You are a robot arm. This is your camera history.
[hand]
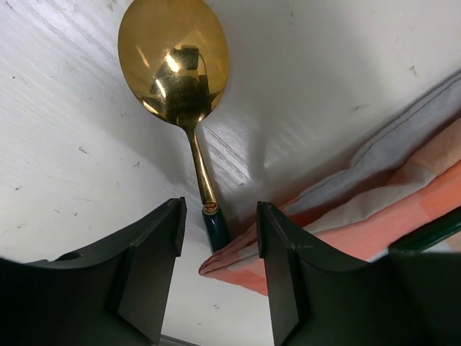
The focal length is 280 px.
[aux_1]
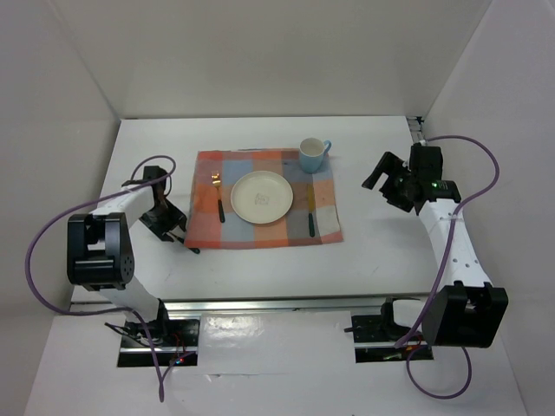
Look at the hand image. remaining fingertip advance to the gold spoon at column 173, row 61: 1.8 cm
